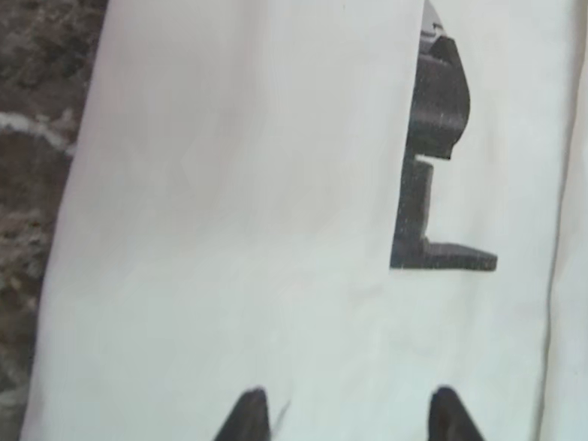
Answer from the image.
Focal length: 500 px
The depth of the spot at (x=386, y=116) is 0.205 m.
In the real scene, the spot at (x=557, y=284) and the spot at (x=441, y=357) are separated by 0.070 m, point to point.
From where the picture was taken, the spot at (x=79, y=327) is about 0.183 m away.
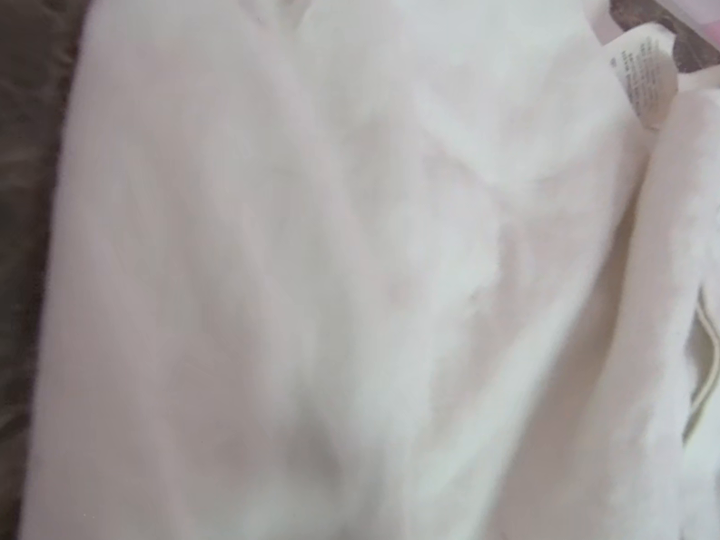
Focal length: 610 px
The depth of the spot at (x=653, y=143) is 0.188 m.
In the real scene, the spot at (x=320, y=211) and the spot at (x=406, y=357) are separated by 0.030 m, point to point.
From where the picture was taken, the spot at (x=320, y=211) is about 0.102 m away.
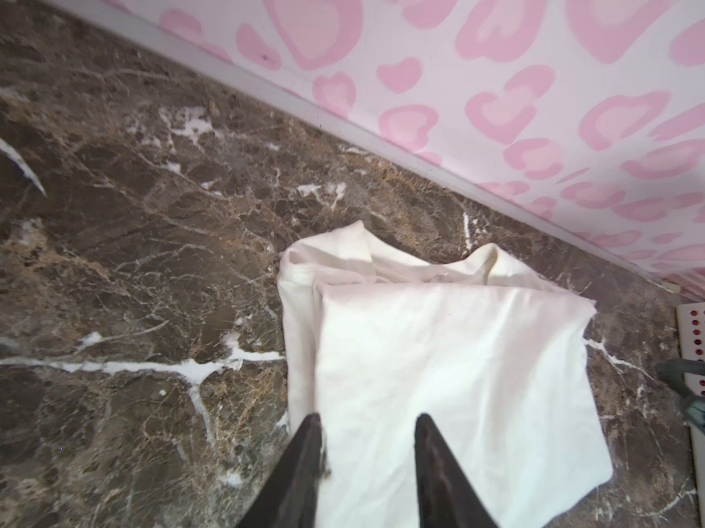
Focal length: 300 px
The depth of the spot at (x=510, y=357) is 0.263 m.
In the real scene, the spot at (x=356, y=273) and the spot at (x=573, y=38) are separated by 0.219 m, point to point.
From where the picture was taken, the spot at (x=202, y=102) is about 0.230 m away.
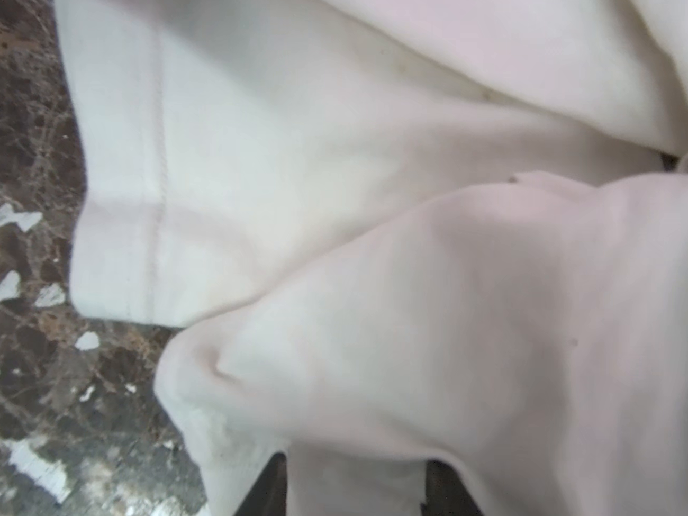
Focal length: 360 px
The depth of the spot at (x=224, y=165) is 0.115 m.
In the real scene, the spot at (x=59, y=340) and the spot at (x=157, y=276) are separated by 0.034 m, point to point.
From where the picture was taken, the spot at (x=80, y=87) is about 0.122 m away.
